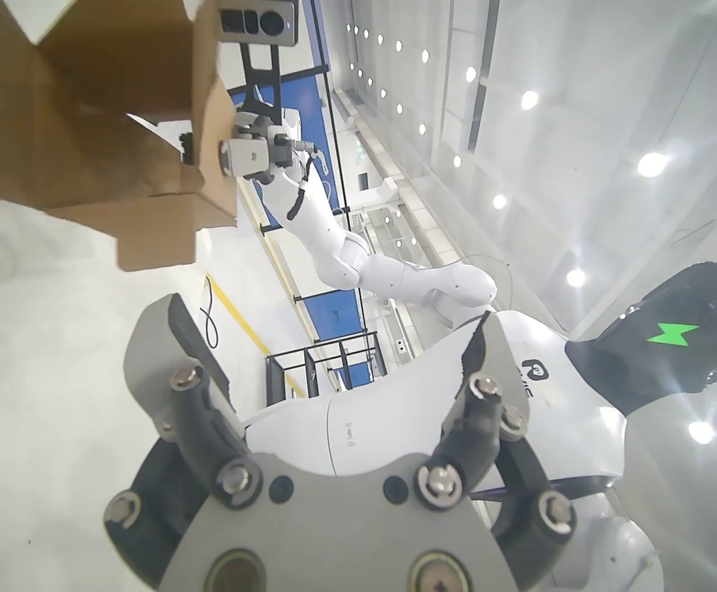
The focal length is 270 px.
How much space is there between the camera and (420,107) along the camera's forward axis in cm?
515.4

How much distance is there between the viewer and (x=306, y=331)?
16.023ft

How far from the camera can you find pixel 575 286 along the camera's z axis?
3.563 metres

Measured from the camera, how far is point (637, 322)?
1.253 ft

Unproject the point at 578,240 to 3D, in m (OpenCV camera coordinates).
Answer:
(3.035, -0.782, 3.298)

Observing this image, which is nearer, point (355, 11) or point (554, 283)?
point (554, 283)

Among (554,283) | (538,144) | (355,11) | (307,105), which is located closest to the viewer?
(307,105)

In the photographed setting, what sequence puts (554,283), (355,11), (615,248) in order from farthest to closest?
1. (355,11)
2. (554,283)
3. (615,248)

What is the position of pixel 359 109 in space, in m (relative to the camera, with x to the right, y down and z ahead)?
(0.415, -4.561, 6.248)

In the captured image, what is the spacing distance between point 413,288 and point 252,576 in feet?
1.846

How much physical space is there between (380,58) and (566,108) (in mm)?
4462

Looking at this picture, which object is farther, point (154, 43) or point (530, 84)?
point (530, 84)

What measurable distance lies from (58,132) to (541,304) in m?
4.979

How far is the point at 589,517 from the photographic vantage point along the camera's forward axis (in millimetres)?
310

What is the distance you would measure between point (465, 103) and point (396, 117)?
84.12 inches

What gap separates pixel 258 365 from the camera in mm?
2374

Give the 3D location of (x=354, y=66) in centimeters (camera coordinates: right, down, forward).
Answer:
(26.6, -527.1, 580.7)

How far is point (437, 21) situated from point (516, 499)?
242.32 inches

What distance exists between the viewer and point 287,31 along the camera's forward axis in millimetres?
191

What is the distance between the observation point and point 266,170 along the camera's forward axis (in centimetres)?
21.0

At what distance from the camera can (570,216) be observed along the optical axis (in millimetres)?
3278

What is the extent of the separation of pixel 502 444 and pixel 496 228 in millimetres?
5265

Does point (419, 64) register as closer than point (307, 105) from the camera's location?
No
